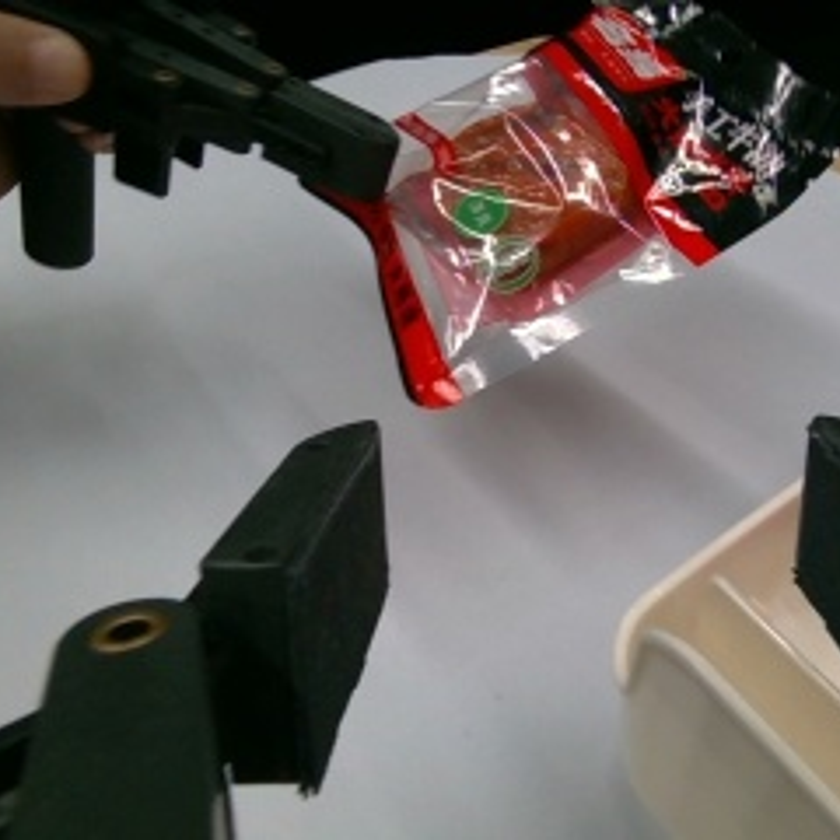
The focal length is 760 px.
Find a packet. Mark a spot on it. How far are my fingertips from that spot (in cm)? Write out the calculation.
Where the fingertips would meet: pixel (590, 464), depth ≈ 11.2 cm
Packet: pixel (596, 166), depth ≈ 23.7 cm
Ahead = object depth − fingertip depth = 23.7 − 11.2 = 12.5 cm
Right of the fingertips ≈ 1.2 cm
Down from the fingertips ≈ -8.5 cm
Distance = √(ahead² + right² + down²) = √(12.5² + 1.2² + (-8.5)²) = 15.2 cm
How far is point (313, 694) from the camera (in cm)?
7.2
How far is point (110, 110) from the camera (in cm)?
21.3
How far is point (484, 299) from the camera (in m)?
0.23
